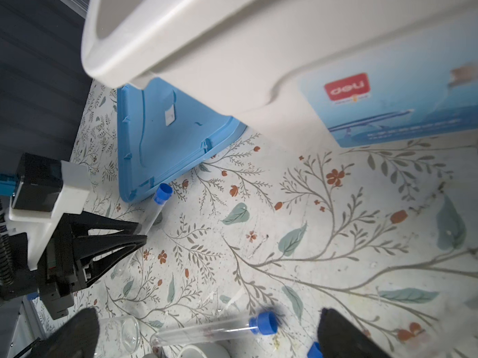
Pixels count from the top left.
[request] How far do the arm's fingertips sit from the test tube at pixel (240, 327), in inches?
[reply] 5.4 in
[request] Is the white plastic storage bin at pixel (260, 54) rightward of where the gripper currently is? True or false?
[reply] true
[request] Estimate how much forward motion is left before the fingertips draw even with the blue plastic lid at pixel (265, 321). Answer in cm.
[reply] 5.8 cm
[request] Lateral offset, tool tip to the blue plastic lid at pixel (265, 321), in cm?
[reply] right 4.7 cm
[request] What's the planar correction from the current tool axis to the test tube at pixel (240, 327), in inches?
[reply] right 1.2 in; down 4.4 in
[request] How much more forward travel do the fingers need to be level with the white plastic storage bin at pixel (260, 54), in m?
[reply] 0.028 m
